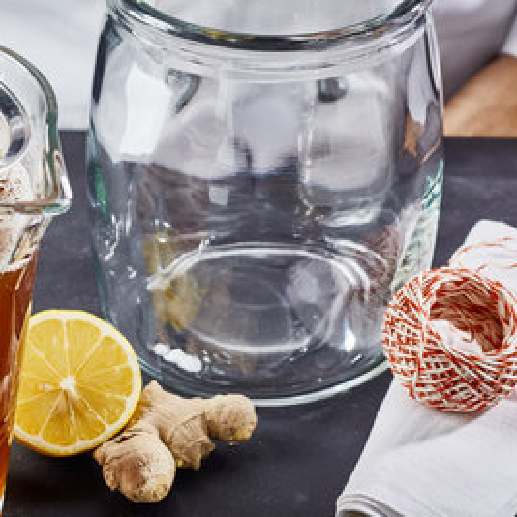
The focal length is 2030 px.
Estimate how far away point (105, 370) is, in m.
0.915
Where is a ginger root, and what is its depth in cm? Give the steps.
Location: (169, 440)
Edge pixels: (103, 475), (246, 399)
Size in pixels = sqrt((246 - 103)**2 + (475 - 399)**2) = 162 px
Actual size ~ 7.1 cm
Depth = focal length * actual size / size in pixels = 2030 * 7.1 / 162 = 89.0 cm
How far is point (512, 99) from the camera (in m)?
1.295
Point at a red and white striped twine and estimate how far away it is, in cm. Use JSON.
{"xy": [475, 326], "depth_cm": 93.6}
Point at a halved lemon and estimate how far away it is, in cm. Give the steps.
Location: (74, 384)
Edge pixels: (59, 456), (88, 312)
Size in pixels = sqrt((88 - 59)**2 + (456 - 312)**2) = 147 px
Actual size ~ 6.5 cm
Depth = focal length * actual size / size in pixels = 2030 * 6.5 / 147 = 89.8 cm
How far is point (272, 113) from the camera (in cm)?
96.1
